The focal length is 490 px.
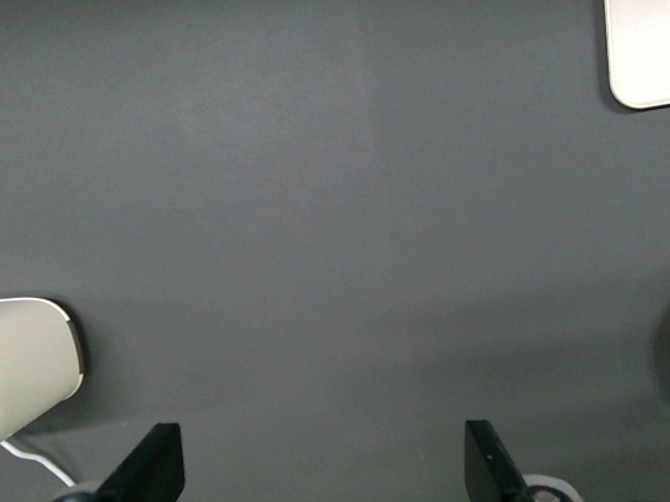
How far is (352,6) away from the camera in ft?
1.793

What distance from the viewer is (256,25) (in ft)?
1.825

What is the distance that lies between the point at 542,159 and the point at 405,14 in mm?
226

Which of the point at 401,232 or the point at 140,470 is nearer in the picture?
the point at 140,470

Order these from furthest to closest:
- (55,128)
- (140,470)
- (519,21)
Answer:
1. (55,128)
2. (519,21)
3. (140,470)

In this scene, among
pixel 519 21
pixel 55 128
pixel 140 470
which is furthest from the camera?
pixel 55 128

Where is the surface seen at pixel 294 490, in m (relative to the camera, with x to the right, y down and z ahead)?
(-0.053, 0.318, 0.633)

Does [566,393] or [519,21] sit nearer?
[519,21]

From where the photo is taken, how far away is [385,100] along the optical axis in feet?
1.828

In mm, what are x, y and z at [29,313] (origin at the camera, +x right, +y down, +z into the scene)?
(-351, 72, 567)

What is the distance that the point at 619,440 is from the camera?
1.948 ft

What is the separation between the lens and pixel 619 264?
1.852ft

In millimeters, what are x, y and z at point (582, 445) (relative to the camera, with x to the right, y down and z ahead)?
(319, 249, 598)

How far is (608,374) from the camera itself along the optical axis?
58.3cm

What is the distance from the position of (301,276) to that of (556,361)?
33.4cm

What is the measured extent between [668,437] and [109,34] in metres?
0.837

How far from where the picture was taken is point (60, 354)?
573 mm

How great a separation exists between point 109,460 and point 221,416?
0.167 meters

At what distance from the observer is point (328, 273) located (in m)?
0.589

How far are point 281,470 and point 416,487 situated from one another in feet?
0.589

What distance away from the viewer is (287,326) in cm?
60.2

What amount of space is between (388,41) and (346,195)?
17.8cm
